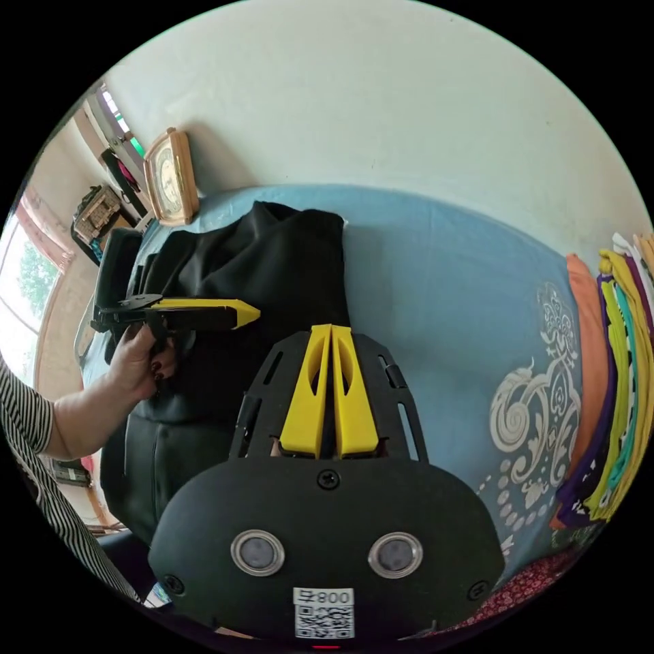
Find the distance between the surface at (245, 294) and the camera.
231 mm
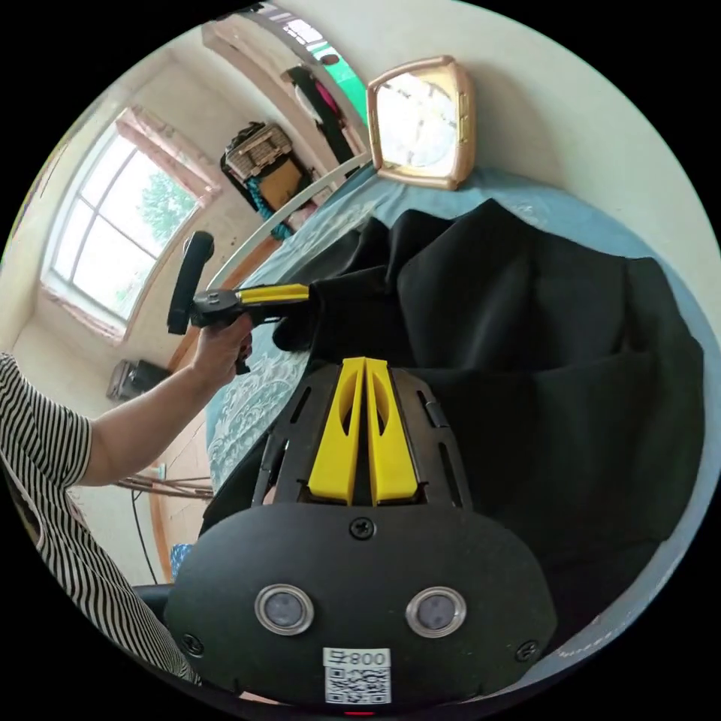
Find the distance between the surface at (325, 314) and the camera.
304 mm
